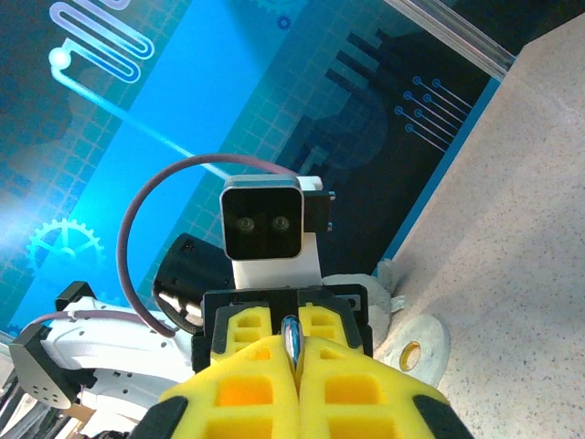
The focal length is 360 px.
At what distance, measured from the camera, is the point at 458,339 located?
16.44 inches

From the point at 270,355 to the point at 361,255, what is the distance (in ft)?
2.345

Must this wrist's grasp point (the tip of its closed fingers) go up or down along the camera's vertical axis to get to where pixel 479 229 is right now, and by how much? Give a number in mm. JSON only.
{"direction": "up", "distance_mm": 26}

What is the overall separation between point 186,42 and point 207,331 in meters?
0.686

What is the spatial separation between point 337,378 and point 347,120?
2.384ft

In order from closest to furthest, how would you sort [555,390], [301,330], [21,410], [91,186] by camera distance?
[301,330] < [555,390] < [21,410] < [91,186]

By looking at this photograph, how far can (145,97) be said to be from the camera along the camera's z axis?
0.708 m

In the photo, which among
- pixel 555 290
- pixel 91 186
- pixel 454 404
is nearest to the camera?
pixel 555 290

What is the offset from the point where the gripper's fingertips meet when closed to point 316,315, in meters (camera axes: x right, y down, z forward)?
(0.009, 0.008, 0.072)

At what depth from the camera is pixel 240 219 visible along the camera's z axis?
186 mm

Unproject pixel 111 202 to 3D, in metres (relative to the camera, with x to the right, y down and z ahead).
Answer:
(-0.368, -0.042, 0.721)

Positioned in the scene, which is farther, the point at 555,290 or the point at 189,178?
the point at 189,178

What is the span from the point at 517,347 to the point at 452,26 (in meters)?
0.650

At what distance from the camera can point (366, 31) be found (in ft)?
2.406

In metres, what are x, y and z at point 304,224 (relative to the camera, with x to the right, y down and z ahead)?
(0.006, 0.001, 0.192)

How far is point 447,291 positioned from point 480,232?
0.093 metres

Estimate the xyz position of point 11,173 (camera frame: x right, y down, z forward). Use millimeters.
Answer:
(-556, -98, 697)

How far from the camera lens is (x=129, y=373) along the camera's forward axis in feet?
1.353

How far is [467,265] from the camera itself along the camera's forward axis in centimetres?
47.8

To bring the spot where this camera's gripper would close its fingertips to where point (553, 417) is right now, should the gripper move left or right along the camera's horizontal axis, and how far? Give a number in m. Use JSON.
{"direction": "right", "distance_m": 0.202}

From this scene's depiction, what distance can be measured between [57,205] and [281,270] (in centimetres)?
69.3

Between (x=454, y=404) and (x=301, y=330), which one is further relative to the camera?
(x=454, y=404)

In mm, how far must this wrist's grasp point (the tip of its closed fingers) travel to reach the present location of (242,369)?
24

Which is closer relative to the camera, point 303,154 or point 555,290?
point 555,290

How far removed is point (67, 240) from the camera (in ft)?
2.364

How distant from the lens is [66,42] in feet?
2.241

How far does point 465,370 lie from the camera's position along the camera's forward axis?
38.2cm
